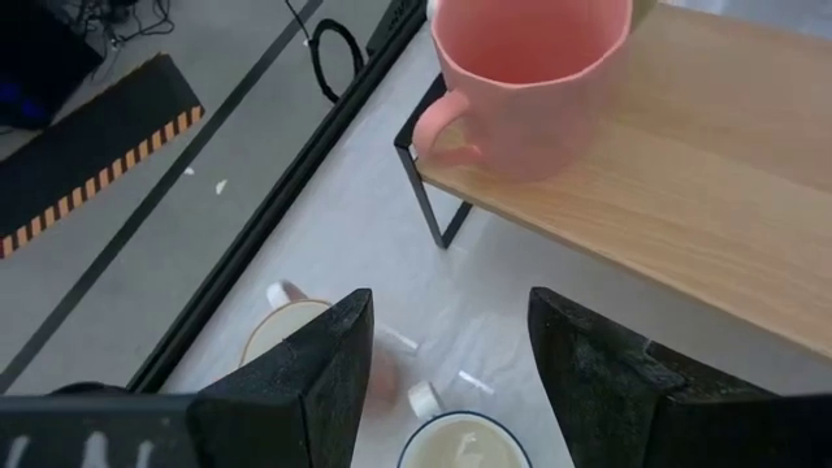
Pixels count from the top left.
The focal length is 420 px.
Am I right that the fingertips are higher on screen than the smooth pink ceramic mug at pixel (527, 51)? no
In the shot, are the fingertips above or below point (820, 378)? above
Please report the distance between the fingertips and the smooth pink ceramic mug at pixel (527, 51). 18.6 cm
